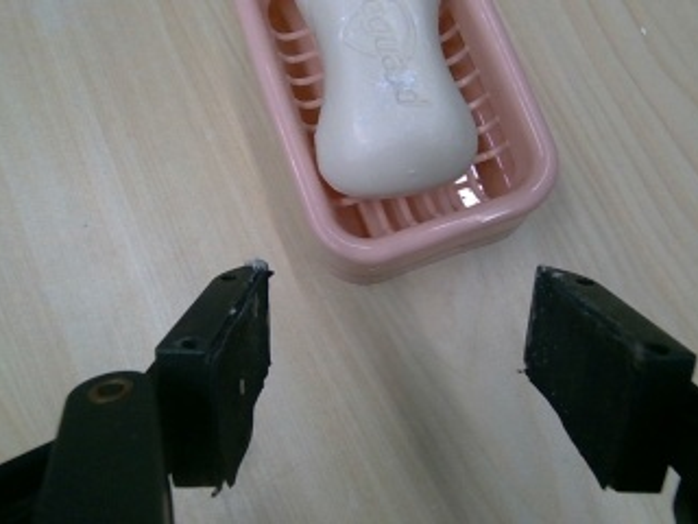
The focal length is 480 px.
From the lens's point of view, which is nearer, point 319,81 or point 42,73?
point 319,81

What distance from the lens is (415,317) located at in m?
0.176

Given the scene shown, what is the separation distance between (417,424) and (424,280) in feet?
0.171

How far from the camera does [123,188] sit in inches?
7.32

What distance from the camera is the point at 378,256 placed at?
0.147 m

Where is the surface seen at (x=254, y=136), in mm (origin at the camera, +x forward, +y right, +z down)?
(189, -38, -50)

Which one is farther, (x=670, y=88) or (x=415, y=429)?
(x=670, y=88)

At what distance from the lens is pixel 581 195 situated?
0.602ft

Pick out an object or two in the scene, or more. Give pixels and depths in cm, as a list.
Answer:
- pink ribbed soap dish (518, 191): 15.2 cm

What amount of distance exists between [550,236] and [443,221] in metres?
0.057

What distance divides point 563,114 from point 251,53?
0.124m

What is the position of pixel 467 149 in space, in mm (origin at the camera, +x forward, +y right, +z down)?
(143, 36, -34)

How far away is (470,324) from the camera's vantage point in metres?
0.176

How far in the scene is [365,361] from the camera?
0.173 m

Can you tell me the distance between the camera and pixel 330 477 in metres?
0.166

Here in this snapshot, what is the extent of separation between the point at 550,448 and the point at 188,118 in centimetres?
18.6

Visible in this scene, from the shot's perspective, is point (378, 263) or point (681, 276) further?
point (681, 276)

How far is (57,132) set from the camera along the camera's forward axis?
19.1 centimetres
